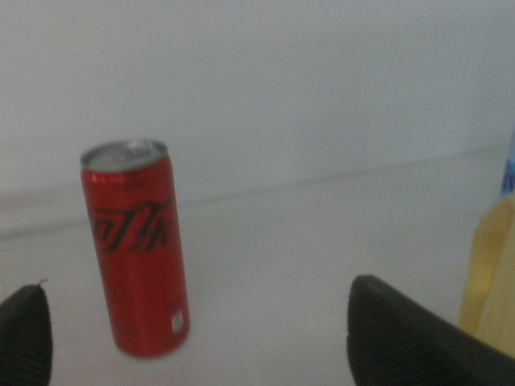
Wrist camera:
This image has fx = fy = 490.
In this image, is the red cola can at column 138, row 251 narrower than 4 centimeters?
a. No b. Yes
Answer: a. No
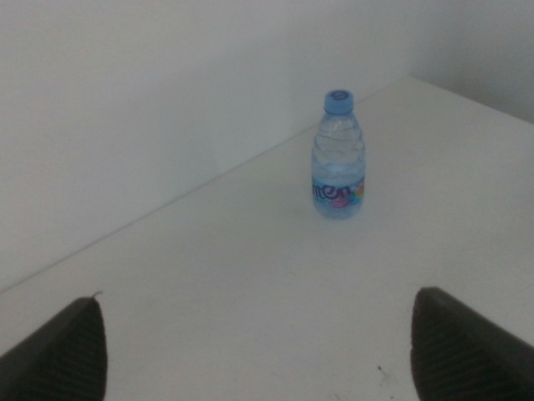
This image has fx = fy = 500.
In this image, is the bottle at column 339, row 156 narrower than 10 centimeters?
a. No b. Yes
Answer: b. Yes
